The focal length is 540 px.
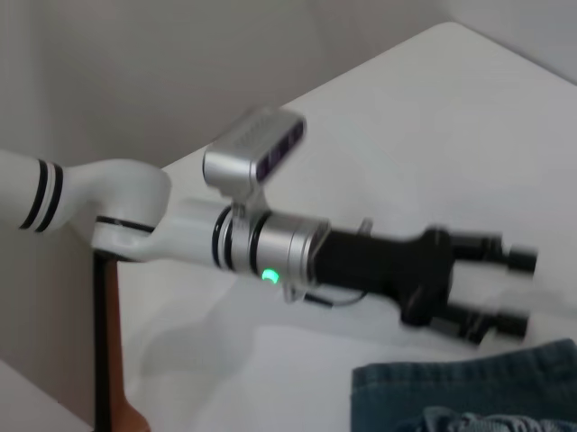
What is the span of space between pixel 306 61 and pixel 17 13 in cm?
46.4

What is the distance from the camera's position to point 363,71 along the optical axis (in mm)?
807

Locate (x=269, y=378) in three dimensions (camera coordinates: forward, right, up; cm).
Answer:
(51.8, -2.4, -15.3)

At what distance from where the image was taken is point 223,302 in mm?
609

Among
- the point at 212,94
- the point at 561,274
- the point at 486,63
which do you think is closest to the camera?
the point at 561,274

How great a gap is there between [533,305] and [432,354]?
0.312ft

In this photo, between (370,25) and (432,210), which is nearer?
(432,210)

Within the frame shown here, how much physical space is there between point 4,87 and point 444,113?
0.642 m

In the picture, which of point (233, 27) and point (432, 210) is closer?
point (432, 210)

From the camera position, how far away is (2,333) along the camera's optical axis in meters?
0.835

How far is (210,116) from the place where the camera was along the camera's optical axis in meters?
1.011

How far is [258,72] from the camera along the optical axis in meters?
0.976

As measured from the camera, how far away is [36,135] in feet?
2.951

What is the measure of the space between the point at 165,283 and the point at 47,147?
41.5cm

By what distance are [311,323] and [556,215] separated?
0.252 metres

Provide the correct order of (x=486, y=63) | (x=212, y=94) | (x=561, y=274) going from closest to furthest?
1. (x=561, y=274)
2. (x=486, y=63)
3. (x=212, y=94)

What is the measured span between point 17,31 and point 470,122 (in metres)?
0.650

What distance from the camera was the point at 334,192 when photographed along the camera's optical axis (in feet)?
2.104

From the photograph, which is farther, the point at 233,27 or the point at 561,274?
the point at 233,27

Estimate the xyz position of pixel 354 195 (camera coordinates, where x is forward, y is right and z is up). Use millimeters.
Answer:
(624, 69, 25)

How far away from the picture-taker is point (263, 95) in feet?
3.318

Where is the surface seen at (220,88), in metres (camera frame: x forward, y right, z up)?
(0.976, -0.132, 0.230)

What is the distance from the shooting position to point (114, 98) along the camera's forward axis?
925 millimetres
